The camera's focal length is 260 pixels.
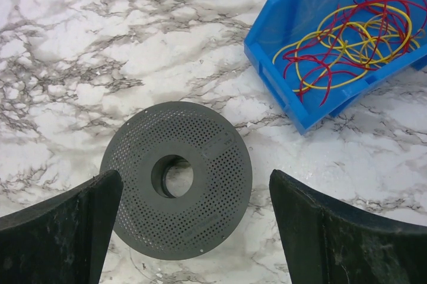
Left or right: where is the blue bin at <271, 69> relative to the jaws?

Right

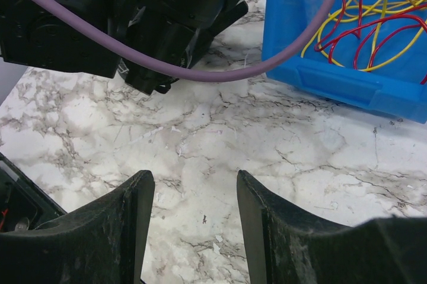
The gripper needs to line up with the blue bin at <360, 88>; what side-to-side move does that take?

Right 14 cm

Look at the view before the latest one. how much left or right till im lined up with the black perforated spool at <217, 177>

Right 2 cm

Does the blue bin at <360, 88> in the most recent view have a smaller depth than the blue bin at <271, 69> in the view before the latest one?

Yes

